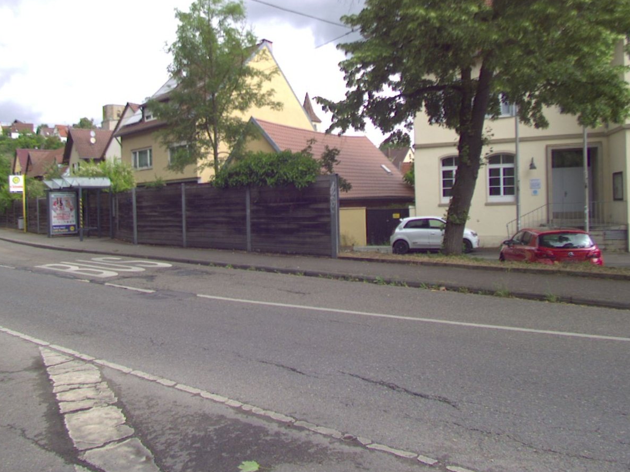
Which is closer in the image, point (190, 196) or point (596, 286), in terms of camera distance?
point (596, 286)

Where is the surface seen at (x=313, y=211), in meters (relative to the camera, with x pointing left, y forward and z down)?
(0.07, 13.79, -0.61)

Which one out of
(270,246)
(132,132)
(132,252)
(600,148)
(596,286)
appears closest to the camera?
(596,286)

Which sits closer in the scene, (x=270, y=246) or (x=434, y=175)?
(x=270, y=246)

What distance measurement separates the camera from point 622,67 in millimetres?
13280

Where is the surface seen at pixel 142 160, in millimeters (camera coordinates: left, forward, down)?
(12387, 36696, -5223)

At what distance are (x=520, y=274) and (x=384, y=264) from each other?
2.89 m

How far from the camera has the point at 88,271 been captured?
13.1 meters

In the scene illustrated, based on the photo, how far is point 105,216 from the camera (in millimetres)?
23637

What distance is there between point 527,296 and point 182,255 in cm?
953

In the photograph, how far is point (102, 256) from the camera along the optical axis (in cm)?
1649

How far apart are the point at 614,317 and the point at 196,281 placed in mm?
7249

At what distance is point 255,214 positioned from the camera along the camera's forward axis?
15118mm

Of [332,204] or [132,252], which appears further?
[132,252]

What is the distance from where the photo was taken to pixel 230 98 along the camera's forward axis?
1544 cm

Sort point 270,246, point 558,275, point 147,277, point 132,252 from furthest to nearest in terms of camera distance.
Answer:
1. point 132,252
2. point 270,246
3. point 147,277
4. point 558,275

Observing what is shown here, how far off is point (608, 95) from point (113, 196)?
1815cm

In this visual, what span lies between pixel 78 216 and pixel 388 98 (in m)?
17.4

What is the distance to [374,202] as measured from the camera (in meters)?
31.6

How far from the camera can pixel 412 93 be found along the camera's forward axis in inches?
594

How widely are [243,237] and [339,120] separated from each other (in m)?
4.26

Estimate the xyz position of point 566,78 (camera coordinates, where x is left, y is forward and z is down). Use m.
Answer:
(-6.20, 14.02, -3.84)

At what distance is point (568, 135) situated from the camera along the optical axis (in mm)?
23927
